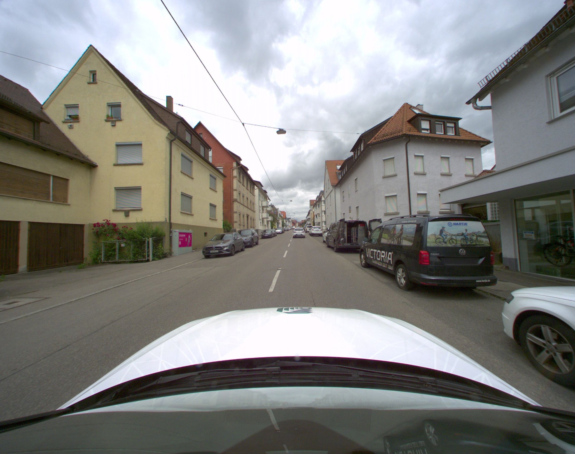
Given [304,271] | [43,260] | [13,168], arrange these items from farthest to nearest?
[43,260], [13,168], [304,271]

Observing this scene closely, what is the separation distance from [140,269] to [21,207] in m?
6.74

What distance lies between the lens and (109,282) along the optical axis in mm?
7329

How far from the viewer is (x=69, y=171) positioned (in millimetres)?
12579

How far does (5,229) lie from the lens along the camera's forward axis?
32.0ft

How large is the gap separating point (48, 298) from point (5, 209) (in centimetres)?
817

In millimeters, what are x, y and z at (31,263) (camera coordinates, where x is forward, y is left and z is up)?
(10681, 12898, -1848)

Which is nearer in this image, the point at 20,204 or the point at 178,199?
the point at 20,204

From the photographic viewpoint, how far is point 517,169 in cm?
525

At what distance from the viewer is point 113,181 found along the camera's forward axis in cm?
1373

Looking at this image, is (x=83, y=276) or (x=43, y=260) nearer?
(x=83, y=276)

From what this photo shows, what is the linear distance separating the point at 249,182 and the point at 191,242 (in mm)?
24162

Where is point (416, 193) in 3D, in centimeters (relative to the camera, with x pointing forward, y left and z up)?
(1634, -952, 245)

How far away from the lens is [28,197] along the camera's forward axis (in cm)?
1065

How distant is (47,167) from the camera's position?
11.4 meters

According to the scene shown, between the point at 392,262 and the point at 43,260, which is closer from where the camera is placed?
the point at 392,262

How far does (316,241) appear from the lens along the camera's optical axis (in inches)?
897

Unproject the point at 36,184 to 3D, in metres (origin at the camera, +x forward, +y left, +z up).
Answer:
(11.05, 13.10, 2.09)

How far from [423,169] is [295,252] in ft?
39.6

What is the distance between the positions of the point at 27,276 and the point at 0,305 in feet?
22.5

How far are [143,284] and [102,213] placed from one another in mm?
10296

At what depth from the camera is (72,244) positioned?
1257 centimetres

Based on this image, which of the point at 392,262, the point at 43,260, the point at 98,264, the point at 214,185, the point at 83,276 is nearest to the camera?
the point at 392,262
